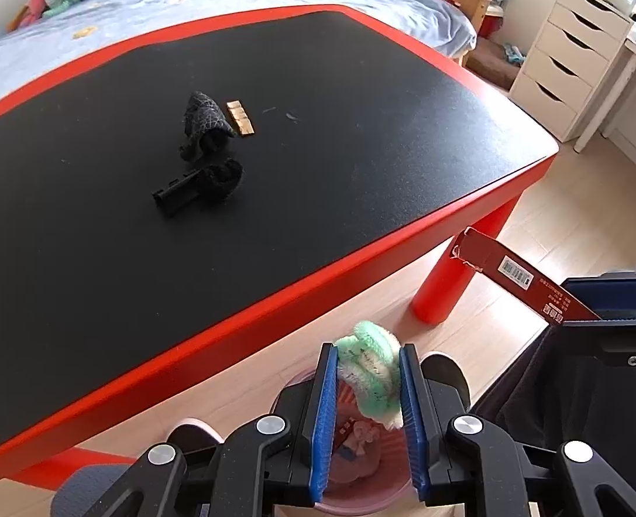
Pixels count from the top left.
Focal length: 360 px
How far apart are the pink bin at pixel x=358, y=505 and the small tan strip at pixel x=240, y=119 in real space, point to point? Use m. About 0.46 m
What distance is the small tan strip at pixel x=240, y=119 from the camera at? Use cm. About 31 cm
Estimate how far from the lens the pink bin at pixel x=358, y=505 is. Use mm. About 376 mm
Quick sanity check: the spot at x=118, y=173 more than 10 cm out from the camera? Yes
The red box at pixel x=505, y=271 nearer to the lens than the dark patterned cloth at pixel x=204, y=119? Yes
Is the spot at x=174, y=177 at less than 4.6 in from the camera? No
